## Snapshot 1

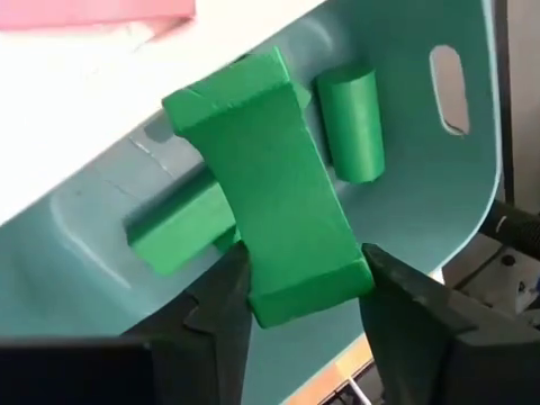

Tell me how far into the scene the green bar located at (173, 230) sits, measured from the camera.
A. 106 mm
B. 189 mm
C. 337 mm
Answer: B.
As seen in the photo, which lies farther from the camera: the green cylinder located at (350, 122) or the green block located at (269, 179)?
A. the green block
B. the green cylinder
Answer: B.
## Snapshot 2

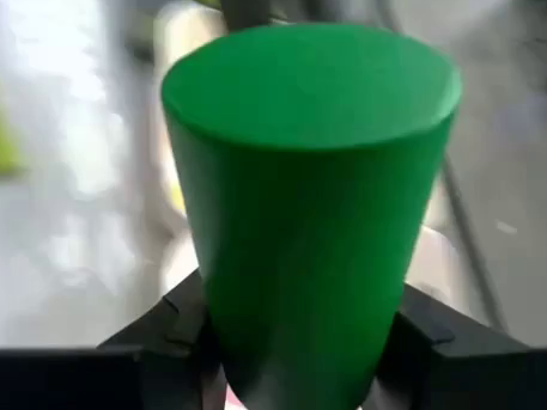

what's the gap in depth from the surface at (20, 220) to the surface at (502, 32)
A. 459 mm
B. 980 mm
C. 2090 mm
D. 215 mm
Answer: C.
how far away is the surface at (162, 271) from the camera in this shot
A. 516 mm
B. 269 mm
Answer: B.
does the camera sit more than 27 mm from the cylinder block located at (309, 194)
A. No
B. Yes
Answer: B.
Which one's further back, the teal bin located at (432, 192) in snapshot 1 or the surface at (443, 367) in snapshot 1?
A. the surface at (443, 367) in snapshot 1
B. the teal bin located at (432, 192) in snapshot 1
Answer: B.
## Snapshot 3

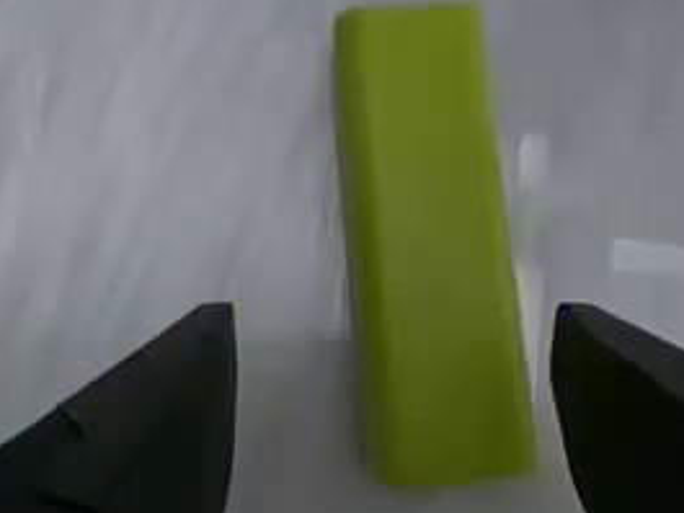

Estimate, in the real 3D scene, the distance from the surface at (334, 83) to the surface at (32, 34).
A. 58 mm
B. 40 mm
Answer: A.
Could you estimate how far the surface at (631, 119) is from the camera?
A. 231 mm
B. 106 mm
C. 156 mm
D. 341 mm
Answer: C.
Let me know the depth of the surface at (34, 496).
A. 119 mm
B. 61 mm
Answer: B.
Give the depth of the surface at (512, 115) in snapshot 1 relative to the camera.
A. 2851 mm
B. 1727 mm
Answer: B.
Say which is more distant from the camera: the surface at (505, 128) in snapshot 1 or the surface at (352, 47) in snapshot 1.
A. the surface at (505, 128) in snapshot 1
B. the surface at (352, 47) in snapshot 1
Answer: A.
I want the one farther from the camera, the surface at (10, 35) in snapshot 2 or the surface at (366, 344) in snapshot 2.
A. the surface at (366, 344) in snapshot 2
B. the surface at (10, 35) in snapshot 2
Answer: B.
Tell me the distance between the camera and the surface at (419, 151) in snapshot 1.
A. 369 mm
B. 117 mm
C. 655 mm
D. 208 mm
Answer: D.
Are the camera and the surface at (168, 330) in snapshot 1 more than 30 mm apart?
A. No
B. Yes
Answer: B.
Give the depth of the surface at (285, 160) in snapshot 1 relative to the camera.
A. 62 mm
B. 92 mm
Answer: B.
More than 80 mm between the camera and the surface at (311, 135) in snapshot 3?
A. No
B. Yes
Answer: B.
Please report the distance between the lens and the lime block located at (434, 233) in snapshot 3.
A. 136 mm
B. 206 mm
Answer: A.
